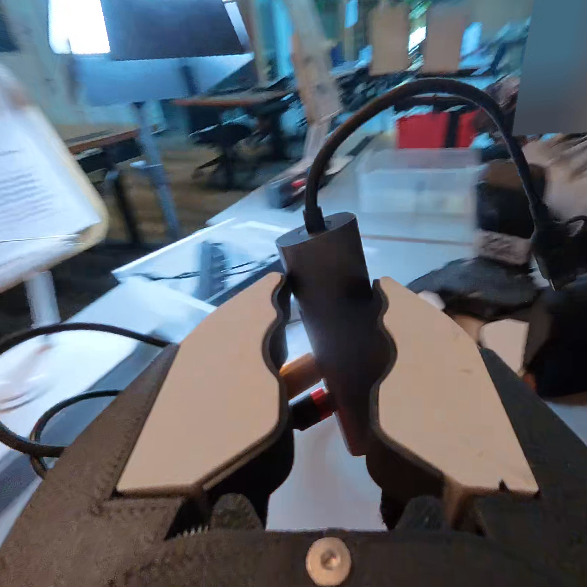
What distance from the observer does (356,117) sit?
0.381 feet

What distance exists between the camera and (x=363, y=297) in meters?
0.132

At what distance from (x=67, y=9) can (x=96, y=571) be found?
62.5 cm

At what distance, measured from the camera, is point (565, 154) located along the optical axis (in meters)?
0.933

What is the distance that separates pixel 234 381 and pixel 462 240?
751 mm

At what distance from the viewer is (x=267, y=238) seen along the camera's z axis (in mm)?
621

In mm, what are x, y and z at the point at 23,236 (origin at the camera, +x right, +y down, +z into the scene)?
(-289, -61, 445)

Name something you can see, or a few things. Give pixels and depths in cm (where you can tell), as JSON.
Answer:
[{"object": "red-and-copper battery-like cylinder", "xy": [310, 406], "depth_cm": 14.6}, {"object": "short black cable", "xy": [411, 93]}, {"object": "pale grey bench", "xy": [329, 488], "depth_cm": 33.3}, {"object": "hanging dark screen", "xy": [171, 26], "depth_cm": 48.2}]

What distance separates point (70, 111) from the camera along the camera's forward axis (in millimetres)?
5005

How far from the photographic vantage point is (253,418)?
0.075m

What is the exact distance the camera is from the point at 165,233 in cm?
285.5

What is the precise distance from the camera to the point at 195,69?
72.9 centimetres

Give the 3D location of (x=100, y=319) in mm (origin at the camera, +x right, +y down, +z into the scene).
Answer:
(-298, 42, 623)

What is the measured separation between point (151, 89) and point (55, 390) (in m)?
0.561
